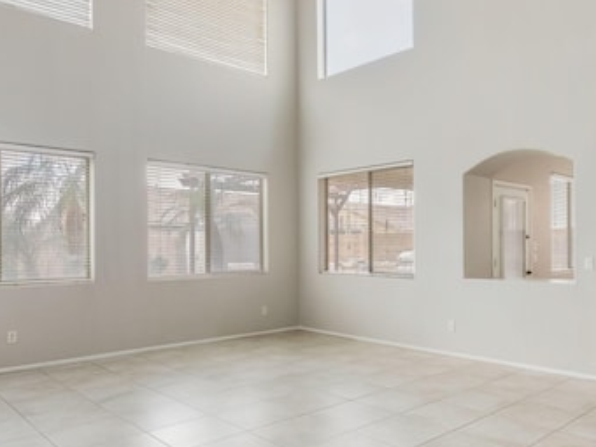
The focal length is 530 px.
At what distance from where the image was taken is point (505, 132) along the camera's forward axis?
5483 mm

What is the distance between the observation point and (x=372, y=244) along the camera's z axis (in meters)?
7.22

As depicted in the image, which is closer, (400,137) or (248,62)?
(400,137)

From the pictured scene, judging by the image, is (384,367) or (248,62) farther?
(248,62)

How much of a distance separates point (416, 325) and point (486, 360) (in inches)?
40.8

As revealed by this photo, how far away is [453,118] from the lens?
601 centimetres

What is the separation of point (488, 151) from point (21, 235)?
5.09m

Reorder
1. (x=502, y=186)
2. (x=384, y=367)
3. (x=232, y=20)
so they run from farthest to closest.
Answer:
1. (x=232, y=20)
2. (x=502, y=186)
3. (x=384, y=367)

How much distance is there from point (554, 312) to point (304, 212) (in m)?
4.10

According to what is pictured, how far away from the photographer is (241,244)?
7698 mm

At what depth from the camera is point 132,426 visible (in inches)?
155

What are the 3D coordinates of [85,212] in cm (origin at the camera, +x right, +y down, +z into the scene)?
(-240, -11, 641)

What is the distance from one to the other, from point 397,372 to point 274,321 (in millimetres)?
2971

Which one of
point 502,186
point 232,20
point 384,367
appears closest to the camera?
point 384,367

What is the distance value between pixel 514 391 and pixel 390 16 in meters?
4.99

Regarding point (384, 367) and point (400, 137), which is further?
point (400, 137)

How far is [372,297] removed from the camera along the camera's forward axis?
6.98m

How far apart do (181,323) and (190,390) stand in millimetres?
2184

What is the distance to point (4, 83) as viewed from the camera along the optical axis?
231 inches

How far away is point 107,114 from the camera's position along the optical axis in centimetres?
652

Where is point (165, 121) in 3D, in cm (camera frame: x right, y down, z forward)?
(-163, -127, 697)

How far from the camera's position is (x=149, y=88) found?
6865mm

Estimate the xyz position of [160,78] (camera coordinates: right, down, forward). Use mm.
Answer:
(-1681, -1809, 6949)
